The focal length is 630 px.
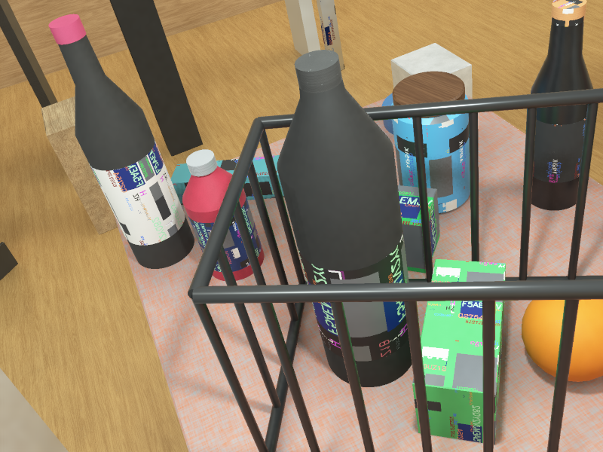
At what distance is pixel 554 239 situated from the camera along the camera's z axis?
68.7 cm

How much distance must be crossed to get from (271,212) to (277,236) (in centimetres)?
5.0

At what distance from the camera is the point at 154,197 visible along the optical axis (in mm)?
714

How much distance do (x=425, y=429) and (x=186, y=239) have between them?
0.407m

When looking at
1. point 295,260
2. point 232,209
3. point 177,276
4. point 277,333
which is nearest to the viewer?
point 277,333

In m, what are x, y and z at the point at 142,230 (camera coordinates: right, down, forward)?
(-0.184, 0.005, 0.733)

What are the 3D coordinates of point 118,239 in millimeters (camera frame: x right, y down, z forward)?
(-684, 49, 2376)

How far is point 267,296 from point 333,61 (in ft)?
0.524

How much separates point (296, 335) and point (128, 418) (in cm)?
128.1

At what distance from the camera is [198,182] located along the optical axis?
66.4 cm

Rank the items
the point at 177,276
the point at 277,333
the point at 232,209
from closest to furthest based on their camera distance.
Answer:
1. the point at 277,333
2. the point at 232,209
3. the point at 177,276

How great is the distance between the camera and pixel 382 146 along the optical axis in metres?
0.453

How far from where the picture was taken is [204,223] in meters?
0.677

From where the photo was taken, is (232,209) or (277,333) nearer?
(277,333)

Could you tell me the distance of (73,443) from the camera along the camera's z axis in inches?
67.97

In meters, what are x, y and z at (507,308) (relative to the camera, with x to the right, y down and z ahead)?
(0.204, 0.082, 0.629)

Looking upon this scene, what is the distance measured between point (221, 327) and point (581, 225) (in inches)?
14.69

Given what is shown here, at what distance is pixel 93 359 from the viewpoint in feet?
6.373

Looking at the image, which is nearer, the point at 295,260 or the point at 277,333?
the point at 277,333

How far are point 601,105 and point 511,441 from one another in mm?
2244

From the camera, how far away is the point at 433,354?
516 mm

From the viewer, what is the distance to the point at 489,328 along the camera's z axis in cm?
38.4
